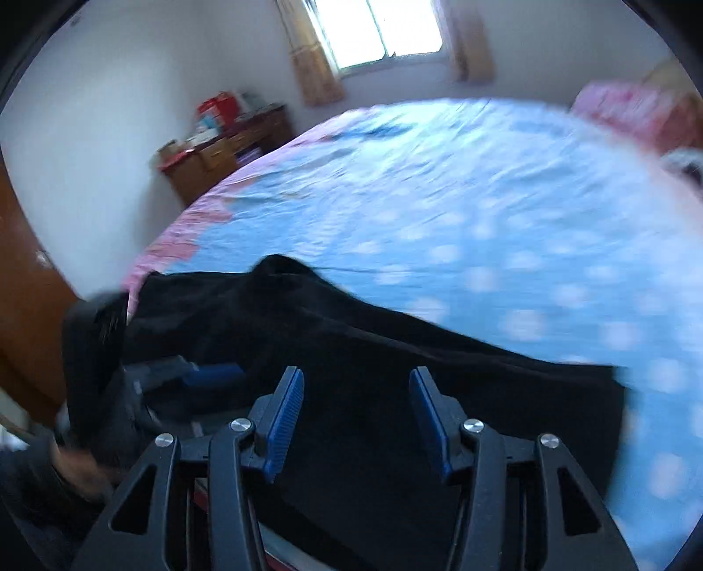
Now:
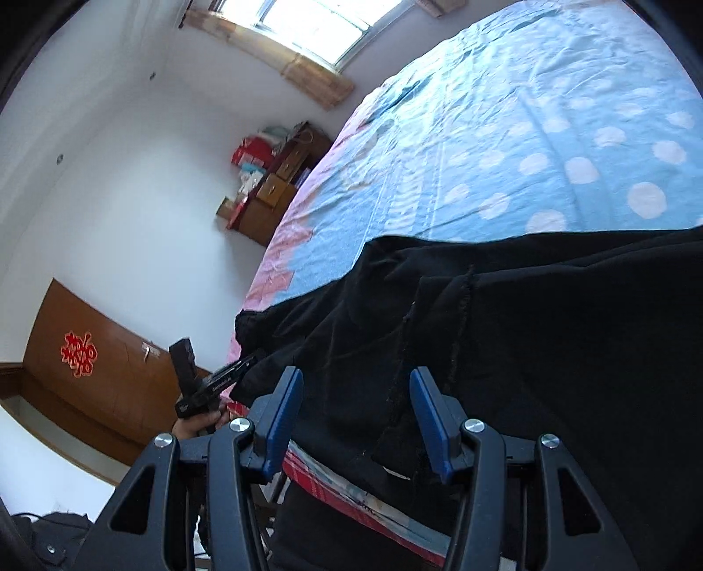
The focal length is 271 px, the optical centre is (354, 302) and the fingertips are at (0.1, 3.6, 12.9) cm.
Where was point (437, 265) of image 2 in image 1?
[319, 302]
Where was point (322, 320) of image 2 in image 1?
[205, 307]
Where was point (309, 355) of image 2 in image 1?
[184, 335]
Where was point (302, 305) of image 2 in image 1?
[197, 285]
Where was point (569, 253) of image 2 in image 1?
[427, 341]
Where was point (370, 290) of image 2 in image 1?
[256, 300]
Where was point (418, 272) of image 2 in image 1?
[301, 301]
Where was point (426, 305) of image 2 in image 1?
[300, 335]
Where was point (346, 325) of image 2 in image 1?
[226, 321]
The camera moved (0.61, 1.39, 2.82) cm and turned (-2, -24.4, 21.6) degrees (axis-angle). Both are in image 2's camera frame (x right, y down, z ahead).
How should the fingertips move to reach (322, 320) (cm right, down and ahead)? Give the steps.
Match in image 1: (205, 307)
Lens distortion: too large to triangulate
Depth by eye ≈ 32.4 cm
Right of the camera = (x - centre x) · depth / focal length = (322 - 354) · 32.4 / 271 = -3.8 cm
Down from the camera = (y - centre y) · depth / focal length = (320 - 302) · 32.4 / 271 = 2.2 cm
From the fingertips = (right, down, depth) - fingertips = (-3.8, 2.2, 32.4) - (0.1, 3.6, 12.9) = (-3.9, -1.4, 19.5) cm
Between the fingers? no
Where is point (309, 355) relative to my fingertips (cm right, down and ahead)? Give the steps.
Match in image 1: (184, 335)
Lens distortion: too large to triangulate
Depth by eye ≈ 29.6 cm
Right of the camera ≈ -5.0 cm
Down from the camera ≈ 6.0 cm
From the fingertips = (right, down, depth) - fingertips = (-5.0, 6.0, 29.6) - (0.1, 3.6, 12.9) = (-5.1, 2.4, 16.7) cm
Between the fingers? no
